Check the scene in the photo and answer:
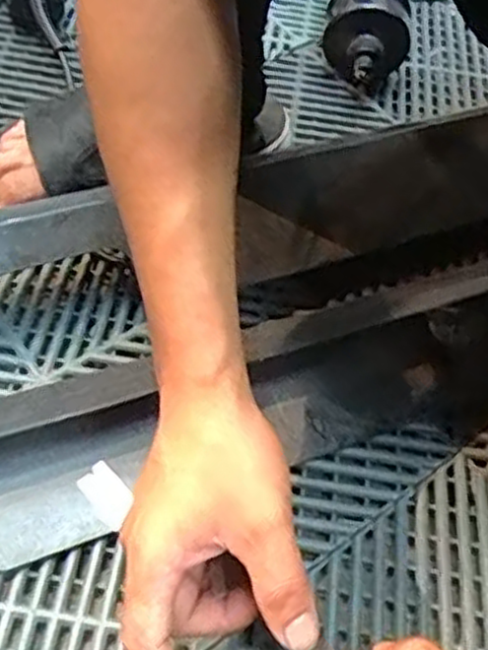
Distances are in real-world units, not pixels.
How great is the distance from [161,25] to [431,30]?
540mm

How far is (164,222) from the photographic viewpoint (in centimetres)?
34.8

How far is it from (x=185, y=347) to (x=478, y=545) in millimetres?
242

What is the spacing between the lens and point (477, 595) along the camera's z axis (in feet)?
1.492

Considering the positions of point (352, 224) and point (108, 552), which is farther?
point (352, 224)

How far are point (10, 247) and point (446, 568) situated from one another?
1.103 ft

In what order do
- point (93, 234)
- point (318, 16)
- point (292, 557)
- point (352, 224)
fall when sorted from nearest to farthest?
point (292, 557), point (93, 234), point (352, 224), point (318, 16)

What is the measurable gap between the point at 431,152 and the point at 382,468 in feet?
0.841

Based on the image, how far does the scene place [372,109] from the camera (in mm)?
695

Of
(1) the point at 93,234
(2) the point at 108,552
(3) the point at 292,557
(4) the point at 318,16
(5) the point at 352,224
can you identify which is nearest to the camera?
(3) the point at 292,557

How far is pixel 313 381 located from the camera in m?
0.515

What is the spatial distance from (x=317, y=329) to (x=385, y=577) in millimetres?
164

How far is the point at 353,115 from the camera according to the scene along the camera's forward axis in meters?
0.691

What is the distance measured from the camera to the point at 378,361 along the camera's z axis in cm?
52.7

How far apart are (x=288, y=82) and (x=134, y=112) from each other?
0.404m

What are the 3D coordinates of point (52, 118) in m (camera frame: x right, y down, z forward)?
(-0.142, -0.153, 0.543)

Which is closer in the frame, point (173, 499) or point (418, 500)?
point (173, 499)

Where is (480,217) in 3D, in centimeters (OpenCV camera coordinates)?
(19.1, -8.8, 60.0)

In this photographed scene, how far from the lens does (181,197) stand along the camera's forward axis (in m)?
0.349

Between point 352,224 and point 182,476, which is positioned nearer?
point 182,476

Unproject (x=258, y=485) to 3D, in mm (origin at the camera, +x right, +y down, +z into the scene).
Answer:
(7, 71, 341)

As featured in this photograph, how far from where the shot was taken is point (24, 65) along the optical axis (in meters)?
0.680

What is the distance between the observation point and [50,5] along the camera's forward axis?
66.3cm
